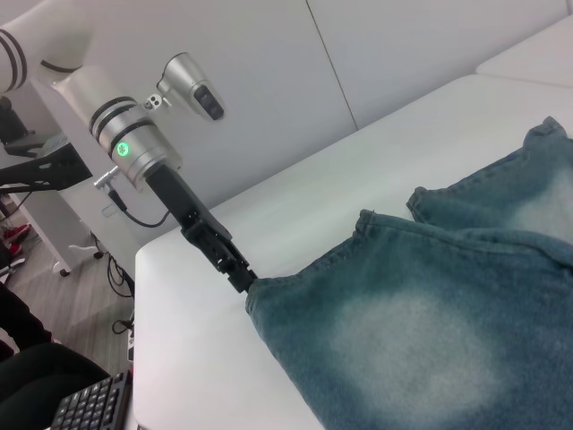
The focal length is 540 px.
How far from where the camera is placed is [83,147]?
0.764 meters

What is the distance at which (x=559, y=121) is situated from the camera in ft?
1.934

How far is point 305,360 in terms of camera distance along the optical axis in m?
0.432

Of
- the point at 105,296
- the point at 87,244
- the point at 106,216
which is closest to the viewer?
the point at 106,216

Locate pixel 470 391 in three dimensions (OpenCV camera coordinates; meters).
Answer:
(0.112, 0.110, 0.344)

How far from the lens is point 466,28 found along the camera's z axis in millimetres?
853

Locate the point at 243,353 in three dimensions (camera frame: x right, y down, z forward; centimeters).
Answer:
(-4.3, 12.1, 48.2)

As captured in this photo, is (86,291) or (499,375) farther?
(86,291)

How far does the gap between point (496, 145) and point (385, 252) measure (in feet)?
0.694

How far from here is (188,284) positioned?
25.58 inches

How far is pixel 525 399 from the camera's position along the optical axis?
322mm

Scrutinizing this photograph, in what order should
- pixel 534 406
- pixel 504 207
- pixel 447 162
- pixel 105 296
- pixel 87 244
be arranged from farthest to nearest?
pixel 87 244 → pixel 105 296 → pixel 447 162 → pixel 504 207 → pixel 534 406

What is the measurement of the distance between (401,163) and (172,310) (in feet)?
1.076

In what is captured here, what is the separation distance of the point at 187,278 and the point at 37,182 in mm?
1227

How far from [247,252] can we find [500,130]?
329 millimetres

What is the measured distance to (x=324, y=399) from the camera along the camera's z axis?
38.9 cm

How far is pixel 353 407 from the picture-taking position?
373mm

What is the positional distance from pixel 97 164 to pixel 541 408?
0.650 m

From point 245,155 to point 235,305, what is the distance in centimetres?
33.8

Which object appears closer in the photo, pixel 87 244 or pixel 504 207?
pixel 504 207

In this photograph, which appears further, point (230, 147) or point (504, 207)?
point (230, 147)

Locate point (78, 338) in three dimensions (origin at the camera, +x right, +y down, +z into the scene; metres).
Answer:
(-0.896, 0.511, 2.296)

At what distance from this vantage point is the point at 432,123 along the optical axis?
29.39 inches
